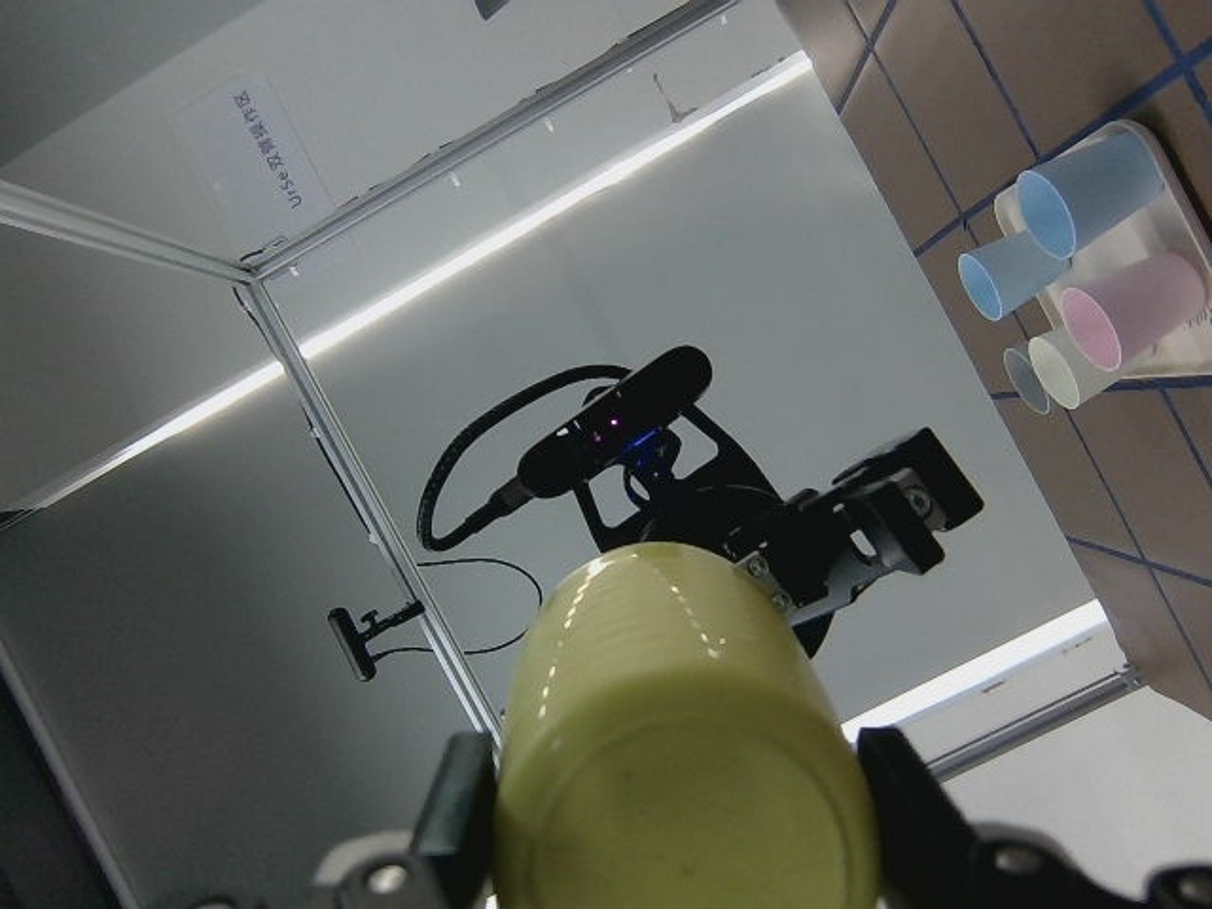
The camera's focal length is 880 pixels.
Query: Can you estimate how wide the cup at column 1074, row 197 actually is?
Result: 2.6 inches
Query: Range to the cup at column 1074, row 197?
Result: 25.9 inches
